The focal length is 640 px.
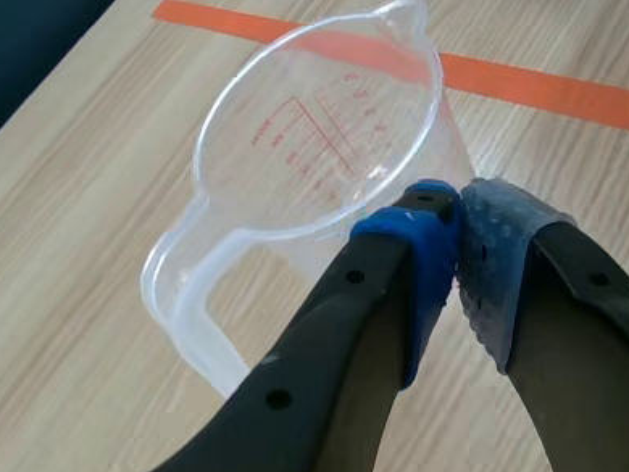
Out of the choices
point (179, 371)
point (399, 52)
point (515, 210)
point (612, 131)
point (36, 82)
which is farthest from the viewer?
point (36, 82)

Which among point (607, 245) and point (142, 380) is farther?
point (142, 380)

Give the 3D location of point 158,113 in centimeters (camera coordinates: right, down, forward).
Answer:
(-9.8, -7.9, 42.0)

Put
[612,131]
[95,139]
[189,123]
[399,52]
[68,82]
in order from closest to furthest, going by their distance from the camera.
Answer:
[399,52]
[612,131]
[189,123]
[95,139]
[68,82]

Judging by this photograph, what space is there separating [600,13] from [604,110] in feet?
0.20

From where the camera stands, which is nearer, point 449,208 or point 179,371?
point 449,208

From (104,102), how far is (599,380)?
1.436 ft

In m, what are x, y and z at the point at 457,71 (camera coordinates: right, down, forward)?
(0.071, -0.082, 0.307)

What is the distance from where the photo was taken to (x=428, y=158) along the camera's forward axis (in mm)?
191

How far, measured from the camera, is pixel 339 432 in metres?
0.07

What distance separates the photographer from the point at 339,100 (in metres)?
0.25

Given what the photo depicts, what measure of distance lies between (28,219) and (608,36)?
1.185 ft

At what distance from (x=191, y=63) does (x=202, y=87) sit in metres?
0.03

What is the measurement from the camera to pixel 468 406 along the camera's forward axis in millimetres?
224

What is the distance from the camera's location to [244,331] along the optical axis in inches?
11.57

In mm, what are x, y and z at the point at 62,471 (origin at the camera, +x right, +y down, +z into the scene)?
(-113, 107, 307)

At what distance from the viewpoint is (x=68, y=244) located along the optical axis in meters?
0.39

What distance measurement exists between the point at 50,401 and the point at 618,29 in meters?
0.33

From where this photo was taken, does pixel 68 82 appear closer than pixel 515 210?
No

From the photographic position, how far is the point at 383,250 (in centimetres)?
9.6

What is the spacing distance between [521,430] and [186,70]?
32.2 cm

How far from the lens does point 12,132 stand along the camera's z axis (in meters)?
0.50

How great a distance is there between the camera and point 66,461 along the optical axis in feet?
1.01
